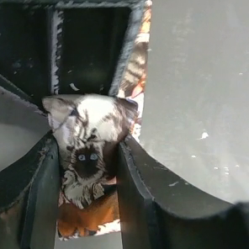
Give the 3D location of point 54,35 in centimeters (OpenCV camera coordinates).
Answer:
(-2.2, -2.8, 10.1)

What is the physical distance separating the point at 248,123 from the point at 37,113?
11.0cm

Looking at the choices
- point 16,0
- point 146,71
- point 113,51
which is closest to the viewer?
point 16,0

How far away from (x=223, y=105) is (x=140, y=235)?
122 millimetres

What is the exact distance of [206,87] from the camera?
0.573 ft

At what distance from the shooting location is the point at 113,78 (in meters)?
0.119

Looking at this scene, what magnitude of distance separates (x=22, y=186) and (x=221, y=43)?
13.4 cm

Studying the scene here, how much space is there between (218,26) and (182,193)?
4.74 inches

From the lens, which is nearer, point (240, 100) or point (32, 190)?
point (32, 190)

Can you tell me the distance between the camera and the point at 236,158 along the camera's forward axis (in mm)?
181

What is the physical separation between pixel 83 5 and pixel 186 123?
0.109 metres

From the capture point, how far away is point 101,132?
4.78 inches

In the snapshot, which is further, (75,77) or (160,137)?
(160,137)

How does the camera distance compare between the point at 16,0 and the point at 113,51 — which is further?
the point at 113,51

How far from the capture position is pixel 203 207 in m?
0.041

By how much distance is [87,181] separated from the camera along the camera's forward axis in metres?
0.128

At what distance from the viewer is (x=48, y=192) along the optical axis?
0.315ft

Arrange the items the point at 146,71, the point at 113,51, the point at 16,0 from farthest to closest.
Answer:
the point at 146,71, the point at 113,51, the point at 16,0

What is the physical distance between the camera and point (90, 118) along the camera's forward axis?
120 mm

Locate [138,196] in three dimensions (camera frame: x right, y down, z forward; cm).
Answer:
(0.3, 1.7, 7.9)

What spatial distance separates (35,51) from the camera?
106 millimetres

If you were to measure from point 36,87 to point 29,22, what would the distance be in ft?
0.091

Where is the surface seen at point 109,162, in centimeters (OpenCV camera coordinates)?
(-0.6, 1.4, 12.7)
